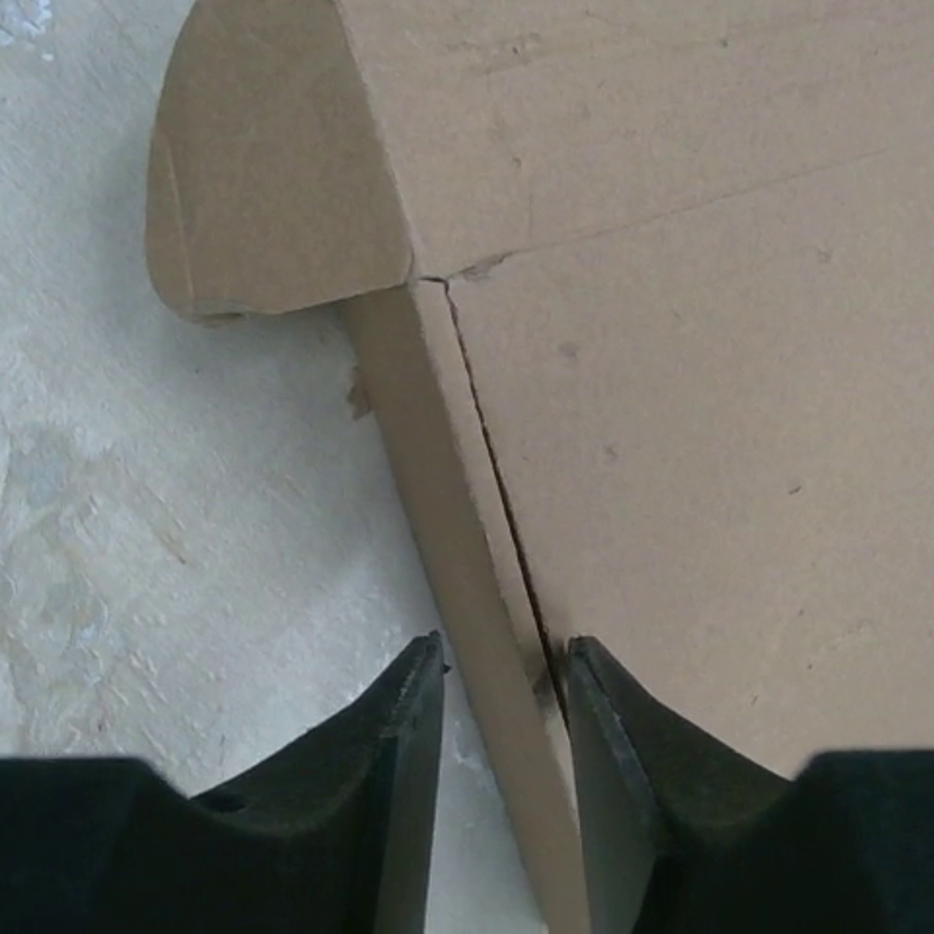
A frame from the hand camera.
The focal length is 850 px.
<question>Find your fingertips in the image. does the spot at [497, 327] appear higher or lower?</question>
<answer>higher</answer>
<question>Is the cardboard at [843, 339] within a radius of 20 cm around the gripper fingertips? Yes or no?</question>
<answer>yes</answer>
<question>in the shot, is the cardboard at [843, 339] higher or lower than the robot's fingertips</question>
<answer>higher</answer>
